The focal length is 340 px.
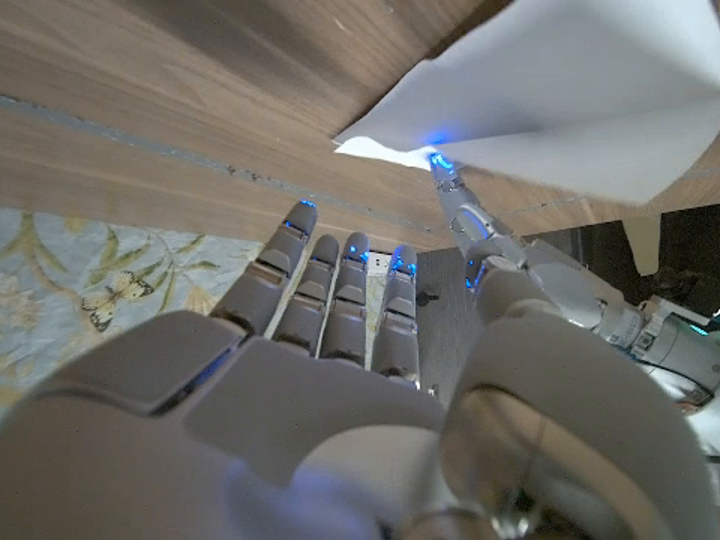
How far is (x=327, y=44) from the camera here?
0.175 metres

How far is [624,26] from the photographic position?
16.4 cm

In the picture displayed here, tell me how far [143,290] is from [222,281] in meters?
0.117

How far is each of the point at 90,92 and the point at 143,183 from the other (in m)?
0.148

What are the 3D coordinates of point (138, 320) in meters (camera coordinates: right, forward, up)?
(-0.307, 0.484, -0.066)

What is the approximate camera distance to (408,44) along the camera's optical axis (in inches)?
6.93

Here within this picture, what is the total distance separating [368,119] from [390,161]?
70 millimetres

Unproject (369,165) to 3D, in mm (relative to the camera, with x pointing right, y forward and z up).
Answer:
(10, 318, 90)

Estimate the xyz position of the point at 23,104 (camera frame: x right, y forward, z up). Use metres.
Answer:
(-0.203, 0.218, 0.092)

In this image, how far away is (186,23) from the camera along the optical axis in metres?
0.162

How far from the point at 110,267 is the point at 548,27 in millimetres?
530

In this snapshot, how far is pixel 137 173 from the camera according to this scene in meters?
0.319

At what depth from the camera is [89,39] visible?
0.560ft

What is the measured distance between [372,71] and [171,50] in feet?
0.339

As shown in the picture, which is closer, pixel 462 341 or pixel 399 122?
pixel 399 122

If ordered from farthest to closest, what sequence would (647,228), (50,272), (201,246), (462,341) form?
(462,341)
(647,228)
(201,246)
(50,272)

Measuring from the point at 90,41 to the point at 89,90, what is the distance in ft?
0.148

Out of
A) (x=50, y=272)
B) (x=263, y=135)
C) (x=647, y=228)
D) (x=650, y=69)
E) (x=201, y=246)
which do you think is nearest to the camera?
(x=650, y=69)

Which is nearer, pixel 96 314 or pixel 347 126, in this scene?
pixel 347 126

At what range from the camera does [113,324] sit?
463mm

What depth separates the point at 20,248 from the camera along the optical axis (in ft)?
1.323

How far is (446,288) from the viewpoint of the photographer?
2063 mm
